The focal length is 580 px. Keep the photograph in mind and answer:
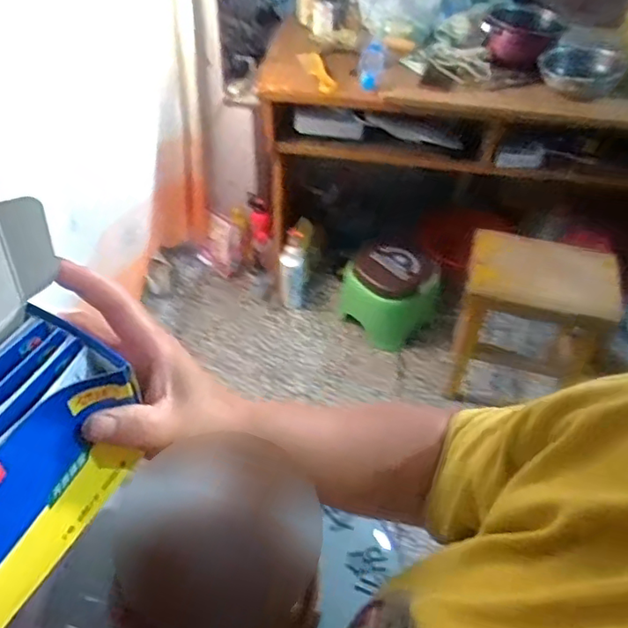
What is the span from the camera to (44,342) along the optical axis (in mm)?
271

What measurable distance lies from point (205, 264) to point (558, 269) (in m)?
1.233

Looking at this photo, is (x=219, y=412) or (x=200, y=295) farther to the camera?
(x=200, y=295)

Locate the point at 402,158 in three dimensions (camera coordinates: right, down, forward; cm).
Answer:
(24.8, -43.6, 161.8)

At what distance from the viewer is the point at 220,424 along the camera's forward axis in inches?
12.69

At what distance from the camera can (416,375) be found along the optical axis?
184.2cm

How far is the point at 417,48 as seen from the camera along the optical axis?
1.542 m

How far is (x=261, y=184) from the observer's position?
198.7cm

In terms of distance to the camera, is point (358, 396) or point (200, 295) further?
point (200, 295)

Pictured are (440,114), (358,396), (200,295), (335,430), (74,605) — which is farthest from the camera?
(200,295)

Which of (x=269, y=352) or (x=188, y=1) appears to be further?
(x=269, y=352)

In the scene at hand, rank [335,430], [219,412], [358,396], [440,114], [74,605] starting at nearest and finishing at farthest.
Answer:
[219,412] → [335,430] → [74,605] → [440,114] → [358,396]

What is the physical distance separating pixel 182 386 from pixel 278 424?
0.251 feet

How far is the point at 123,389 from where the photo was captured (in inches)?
10.78

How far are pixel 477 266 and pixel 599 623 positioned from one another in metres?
1.407

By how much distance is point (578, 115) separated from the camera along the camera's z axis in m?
1.427

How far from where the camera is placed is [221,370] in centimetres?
181.7

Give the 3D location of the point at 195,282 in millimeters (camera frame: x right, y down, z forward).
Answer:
(-423, -113, 2065)

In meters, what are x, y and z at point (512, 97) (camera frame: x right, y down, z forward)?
(0.496, -0.542, 1.432)

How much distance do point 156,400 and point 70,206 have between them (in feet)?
5.350

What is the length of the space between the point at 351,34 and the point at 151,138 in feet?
2.185

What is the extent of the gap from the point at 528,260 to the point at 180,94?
1.088 m

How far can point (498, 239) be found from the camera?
156.5cm
